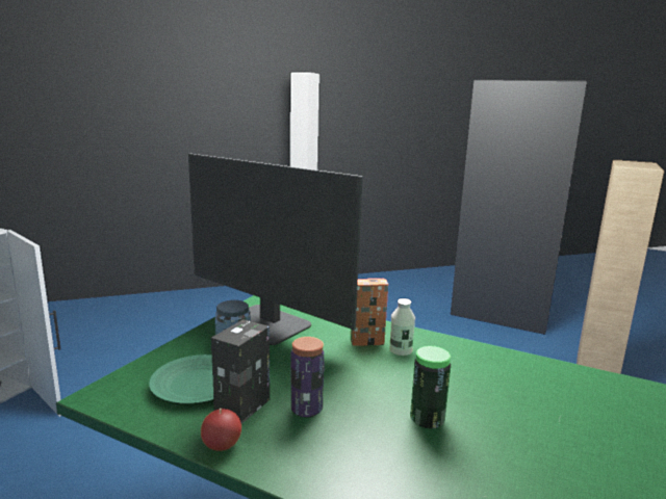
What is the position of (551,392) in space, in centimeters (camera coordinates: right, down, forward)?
(48.4, 31.8, 112.4)

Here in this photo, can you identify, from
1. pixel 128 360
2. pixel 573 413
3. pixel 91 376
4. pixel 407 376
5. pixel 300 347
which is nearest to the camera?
pixel 300 347

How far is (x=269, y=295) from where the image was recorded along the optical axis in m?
1.377

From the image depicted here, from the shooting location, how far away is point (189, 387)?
109.4 centimetres

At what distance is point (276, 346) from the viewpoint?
4.244ft

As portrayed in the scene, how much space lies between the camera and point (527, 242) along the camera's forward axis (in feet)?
9.141

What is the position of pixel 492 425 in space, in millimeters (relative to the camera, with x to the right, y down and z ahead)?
(316, 349, 1001)

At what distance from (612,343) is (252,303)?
5.507 feet

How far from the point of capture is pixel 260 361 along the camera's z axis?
100.7 centimetres

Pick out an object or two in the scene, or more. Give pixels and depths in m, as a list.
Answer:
- box (370, 313): 1.289 m
- jar (430, 387): 0.954 m
- bottle (402, 329): 1.249 m
- plate (184, 379): 1.122 m

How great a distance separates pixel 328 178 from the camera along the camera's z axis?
1169 mm

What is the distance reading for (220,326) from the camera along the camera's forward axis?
125.6 cm

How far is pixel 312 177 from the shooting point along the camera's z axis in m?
1.197

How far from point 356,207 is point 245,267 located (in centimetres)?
43.0

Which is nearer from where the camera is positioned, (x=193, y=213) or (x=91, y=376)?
(x=193, y=213)

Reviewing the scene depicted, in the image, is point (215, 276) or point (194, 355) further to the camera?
point (215, 276)

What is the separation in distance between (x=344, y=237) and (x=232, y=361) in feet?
1.293

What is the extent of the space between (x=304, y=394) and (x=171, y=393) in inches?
11.60
